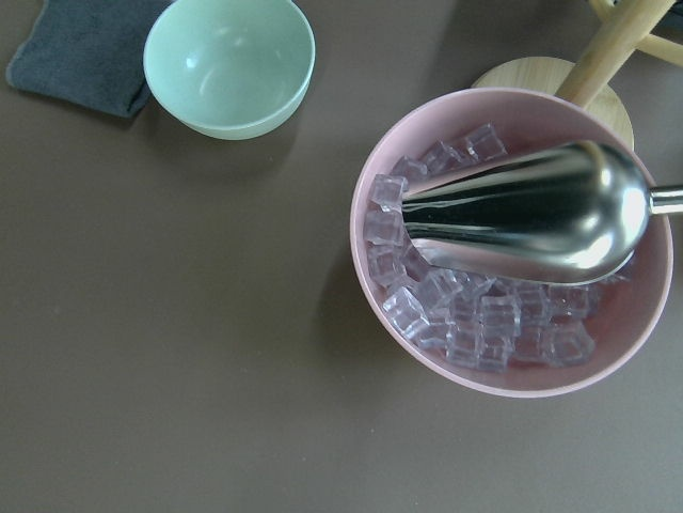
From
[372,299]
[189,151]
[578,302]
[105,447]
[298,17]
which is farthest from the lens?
[189,151]

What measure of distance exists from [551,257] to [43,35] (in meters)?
0.471

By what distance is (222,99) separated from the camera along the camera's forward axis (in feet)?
1.384

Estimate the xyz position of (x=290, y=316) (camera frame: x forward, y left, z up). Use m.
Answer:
(0.389, 0.041, -0.049)

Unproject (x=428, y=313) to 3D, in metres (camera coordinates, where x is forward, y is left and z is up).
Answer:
(0.329, -0.057, -0.039)

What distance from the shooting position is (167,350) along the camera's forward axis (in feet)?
1.257

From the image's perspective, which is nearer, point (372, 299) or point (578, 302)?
point (372, 299)

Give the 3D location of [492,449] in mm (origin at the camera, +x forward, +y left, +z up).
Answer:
(363, -110, -143)

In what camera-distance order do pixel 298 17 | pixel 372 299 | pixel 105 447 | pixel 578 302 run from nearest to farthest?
pixel 372 299
pixel 578 302
pixel 105 447
pixel 298 17

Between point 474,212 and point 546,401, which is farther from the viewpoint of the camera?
point 546,401

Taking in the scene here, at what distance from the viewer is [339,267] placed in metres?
0.399

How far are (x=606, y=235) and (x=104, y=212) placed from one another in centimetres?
37.5

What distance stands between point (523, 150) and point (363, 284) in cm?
16.6

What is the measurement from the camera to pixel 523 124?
347 millimetres

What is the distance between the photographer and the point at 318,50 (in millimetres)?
449

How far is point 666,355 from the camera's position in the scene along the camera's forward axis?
1.247ft

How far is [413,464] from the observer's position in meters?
0.361

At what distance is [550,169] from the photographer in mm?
300

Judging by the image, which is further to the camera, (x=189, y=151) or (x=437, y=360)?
(x=189, y=151)

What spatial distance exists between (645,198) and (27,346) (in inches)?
17.62

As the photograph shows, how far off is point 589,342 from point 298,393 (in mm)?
207

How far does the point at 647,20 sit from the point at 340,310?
0.271 meters

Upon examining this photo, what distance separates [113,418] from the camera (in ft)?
1.215
